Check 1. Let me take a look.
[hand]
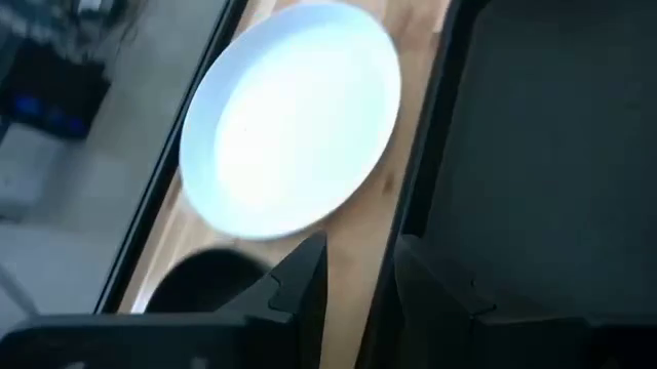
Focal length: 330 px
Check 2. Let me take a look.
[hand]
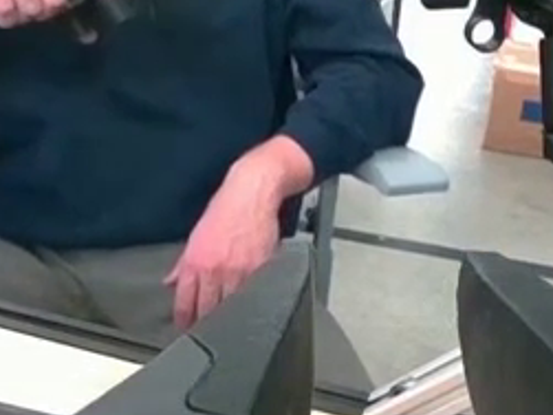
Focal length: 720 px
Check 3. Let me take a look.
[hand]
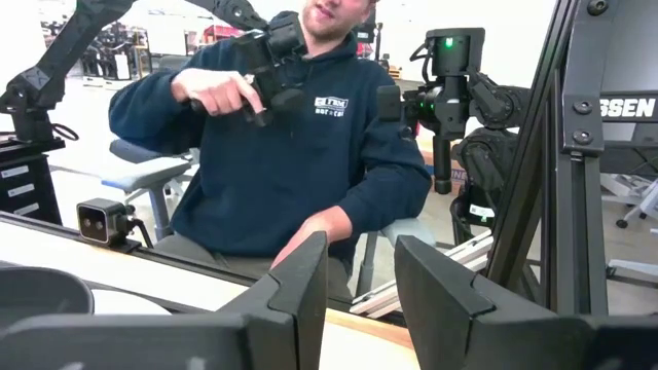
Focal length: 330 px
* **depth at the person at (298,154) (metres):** 0.56
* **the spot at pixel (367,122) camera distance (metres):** 0.57
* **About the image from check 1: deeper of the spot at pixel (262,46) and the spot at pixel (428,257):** spot at pixel (262,46)
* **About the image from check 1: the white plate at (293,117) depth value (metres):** 0.41
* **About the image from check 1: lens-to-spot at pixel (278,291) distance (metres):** 0.07
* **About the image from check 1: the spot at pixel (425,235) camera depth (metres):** 0.30
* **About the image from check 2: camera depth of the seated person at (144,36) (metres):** 0.63
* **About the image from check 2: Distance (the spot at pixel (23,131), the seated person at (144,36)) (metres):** 0.14
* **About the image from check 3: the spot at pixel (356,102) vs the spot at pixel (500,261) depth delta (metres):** 0.30
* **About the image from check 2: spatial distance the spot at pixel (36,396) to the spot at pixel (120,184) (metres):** 0.30
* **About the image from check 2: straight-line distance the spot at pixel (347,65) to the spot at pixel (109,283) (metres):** 0.29
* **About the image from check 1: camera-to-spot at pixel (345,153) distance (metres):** 0.37
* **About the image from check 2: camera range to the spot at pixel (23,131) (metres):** 0.65
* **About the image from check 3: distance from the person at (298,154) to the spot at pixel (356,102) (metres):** 0.13
